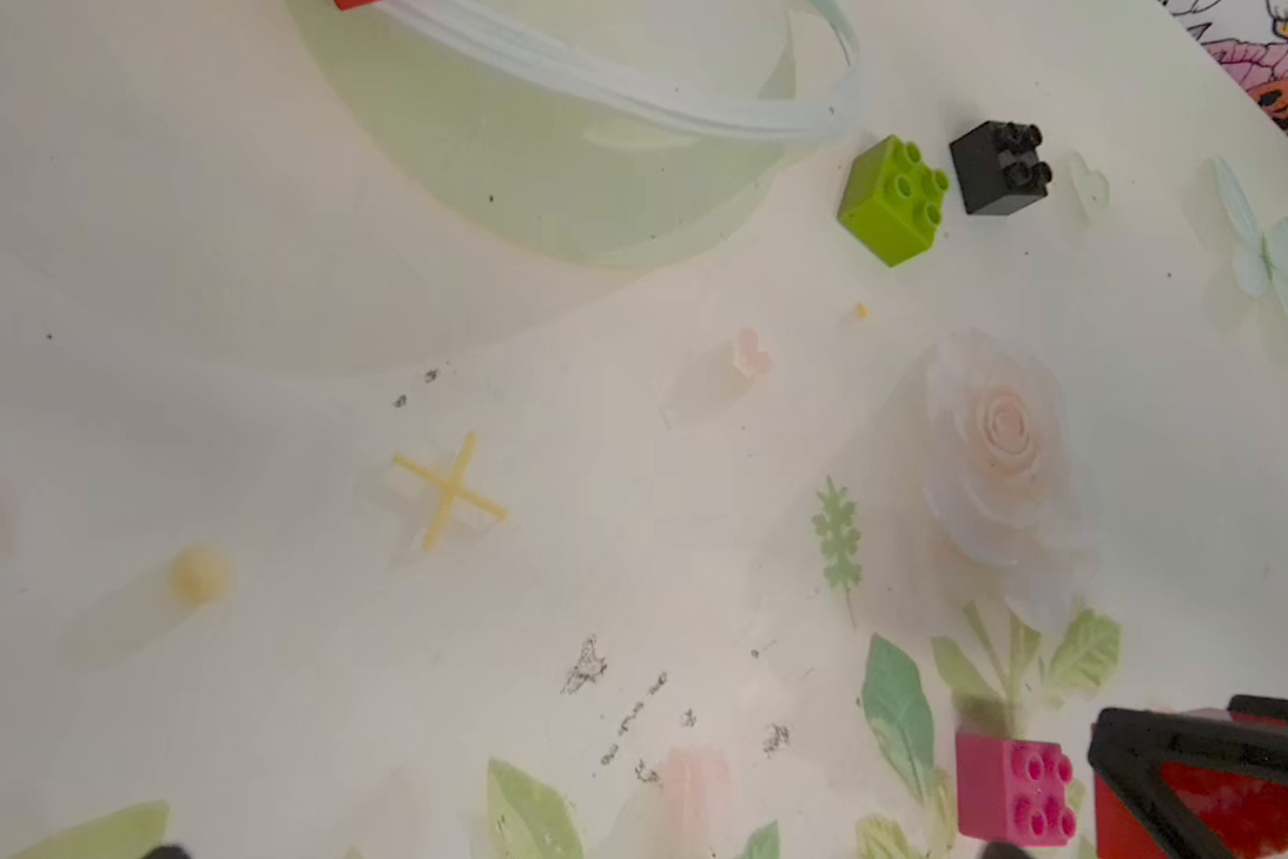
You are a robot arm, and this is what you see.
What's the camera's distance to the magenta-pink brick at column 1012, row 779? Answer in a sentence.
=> It's 273 mm away.
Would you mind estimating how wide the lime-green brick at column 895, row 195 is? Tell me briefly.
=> 41 mm wide.
